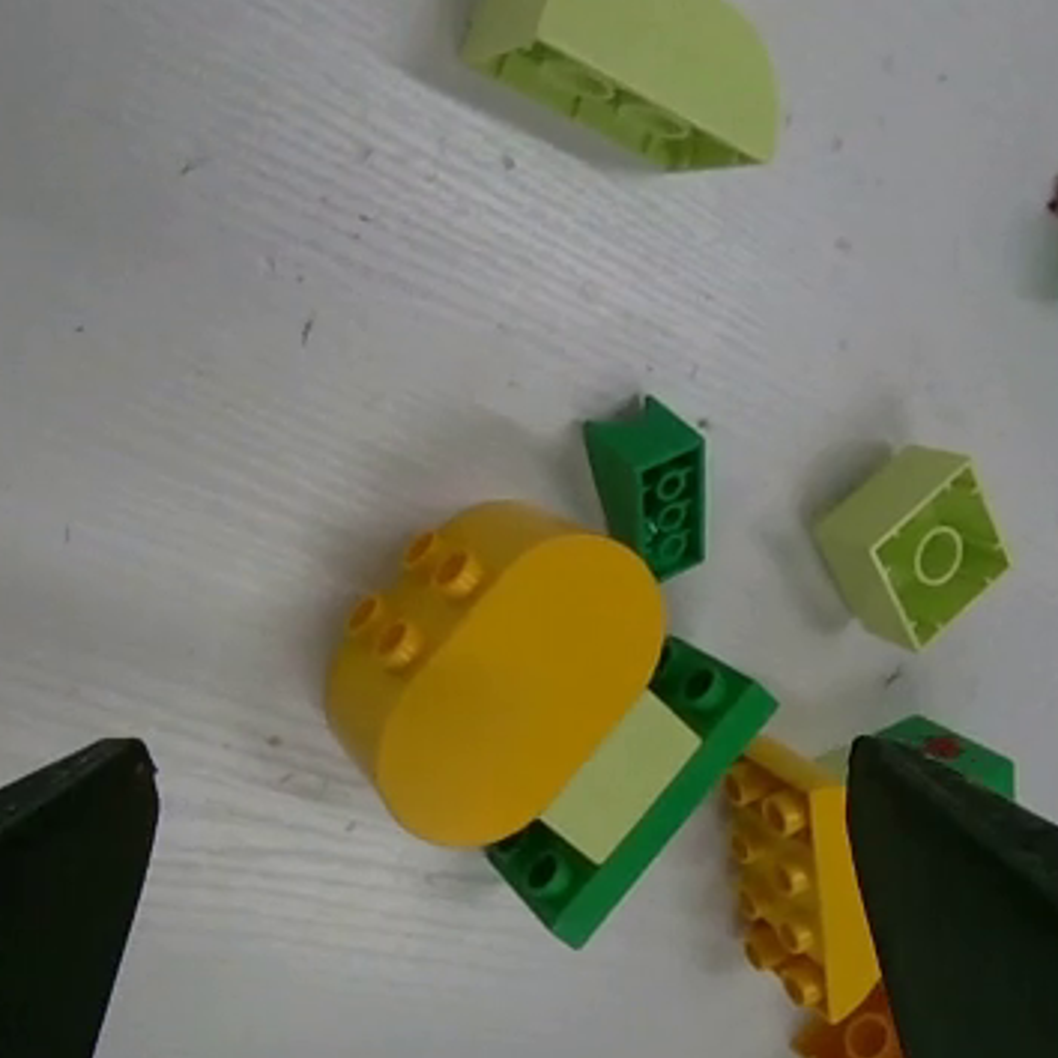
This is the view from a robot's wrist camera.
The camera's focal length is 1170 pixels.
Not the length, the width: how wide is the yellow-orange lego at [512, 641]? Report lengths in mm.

57 mm

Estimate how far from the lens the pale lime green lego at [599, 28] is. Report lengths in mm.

177 mm

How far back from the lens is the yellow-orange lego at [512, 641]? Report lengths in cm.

20.2 cm

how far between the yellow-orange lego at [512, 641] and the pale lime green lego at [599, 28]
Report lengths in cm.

9.8 cm

